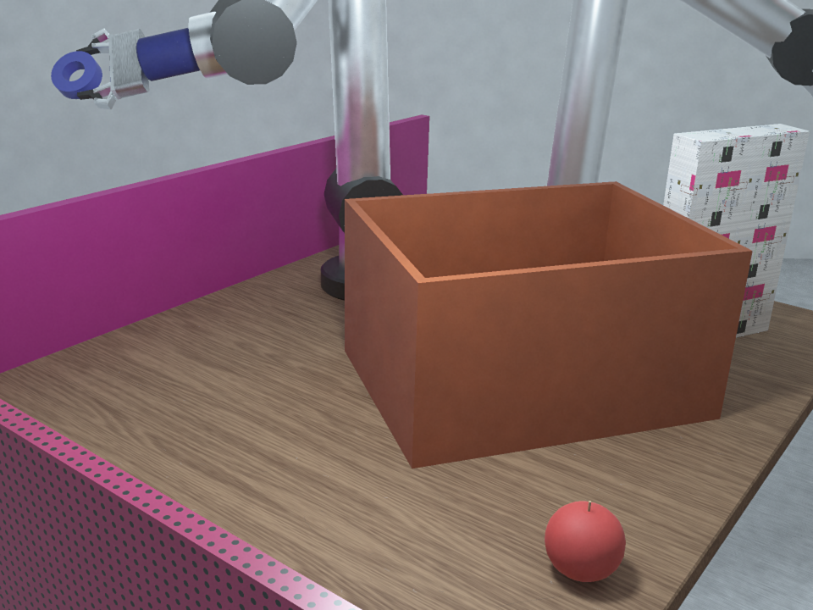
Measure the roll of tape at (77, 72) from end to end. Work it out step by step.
True size ≈ 6.4 cm
Opposite edges: (55, 87), (95, 61)
Apparent size = √((95 - 55)² + (87 - 61)²) = 48 px
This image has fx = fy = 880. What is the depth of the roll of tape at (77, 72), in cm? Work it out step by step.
Distance = focal length × true size / apparent size = 880 × 6.4 / 48 = 117.3 cm
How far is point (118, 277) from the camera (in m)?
1.251
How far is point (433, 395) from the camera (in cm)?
93.5
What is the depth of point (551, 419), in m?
0.998
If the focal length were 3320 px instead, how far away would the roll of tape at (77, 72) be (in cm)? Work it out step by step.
Distance = focal length × true size / apparent size = 3320 × 6.4 / 48 = 442.7 cm
